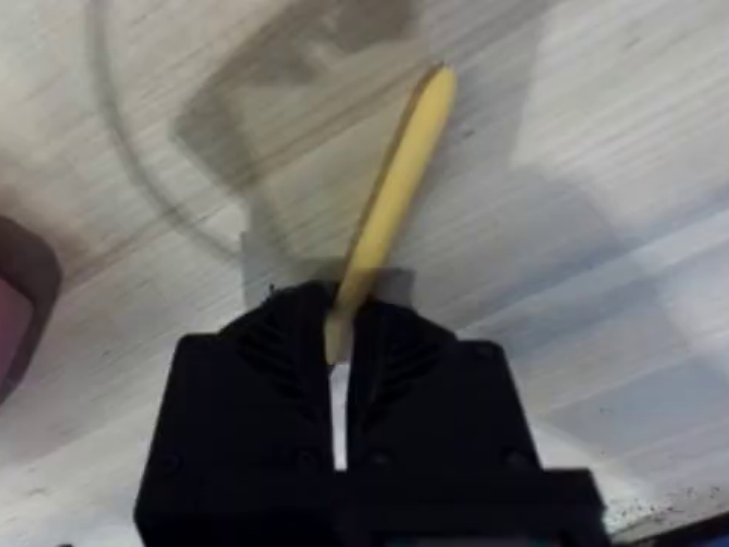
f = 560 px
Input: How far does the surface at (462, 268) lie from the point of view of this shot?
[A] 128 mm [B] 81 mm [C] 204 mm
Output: C
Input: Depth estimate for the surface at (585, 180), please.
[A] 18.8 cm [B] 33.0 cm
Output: A
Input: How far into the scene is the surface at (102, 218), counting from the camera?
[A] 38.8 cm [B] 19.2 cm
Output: B
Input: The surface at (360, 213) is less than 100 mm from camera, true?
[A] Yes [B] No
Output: B
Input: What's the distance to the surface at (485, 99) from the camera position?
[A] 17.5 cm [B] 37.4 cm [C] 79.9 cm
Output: A
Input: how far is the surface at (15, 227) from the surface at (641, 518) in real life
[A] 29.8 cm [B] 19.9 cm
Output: A
